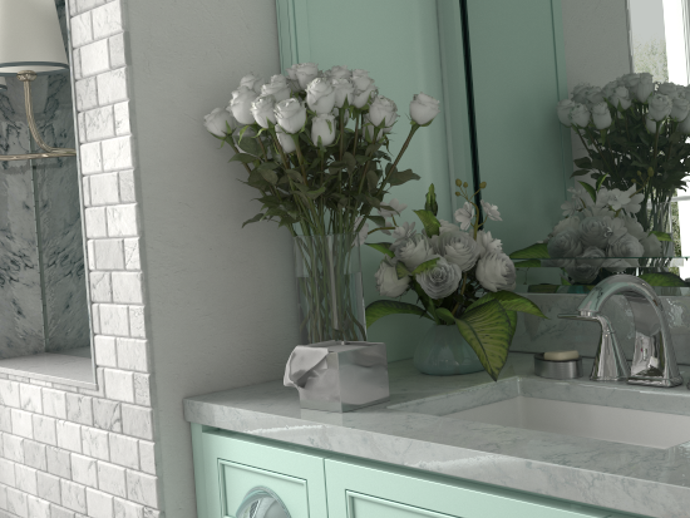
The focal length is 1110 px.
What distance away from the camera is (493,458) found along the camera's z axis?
1.56 metres

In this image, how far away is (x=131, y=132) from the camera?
7.17ft

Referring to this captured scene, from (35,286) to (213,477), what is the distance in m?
1.08

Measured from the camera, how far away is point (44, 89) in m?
2.94

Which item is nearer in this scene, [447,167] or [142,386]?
[142,386]

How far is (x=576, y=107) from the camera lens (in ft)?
7.57

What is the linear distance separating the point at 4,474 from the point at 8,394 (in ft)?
0.71

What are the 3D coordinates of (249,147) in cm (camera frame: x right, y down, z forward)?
(-18, -22, 215)

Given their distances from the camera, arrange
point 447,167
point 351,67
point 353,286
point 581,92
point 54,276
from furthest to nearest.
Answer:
1. point 54,276
2. point 447,167
3. point 351,67
4. point 581,92
5. point 353,286

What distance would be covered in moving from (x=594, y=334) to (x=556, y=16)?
0.68 metres

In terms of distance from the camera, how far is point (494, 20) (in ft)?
8.10

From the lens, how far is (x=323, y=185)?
2054 mm

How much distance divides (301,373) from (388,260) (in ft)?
1.23

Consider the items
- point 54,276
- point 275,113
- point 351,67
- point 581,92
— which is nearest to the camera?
point 275,113

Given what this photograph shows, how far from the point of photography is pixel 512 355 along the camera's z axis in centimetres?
246

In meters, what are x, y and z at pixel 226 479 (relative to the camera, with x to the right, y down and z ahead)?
(-0.22, 0.42, 2.17)

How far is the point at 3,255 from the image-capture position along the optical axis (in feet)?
9.79

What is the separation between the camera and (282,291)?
2399 mm

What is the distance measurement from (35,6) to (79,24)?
15cm

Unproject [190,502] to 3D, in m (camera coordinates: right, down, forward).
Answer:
(-0.31, 0.48, 2.26)

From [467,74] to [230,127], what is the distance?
643 mm

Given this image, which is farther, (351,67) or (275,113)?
(351,67)

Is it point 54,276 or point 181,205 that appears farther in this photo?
point 54,276
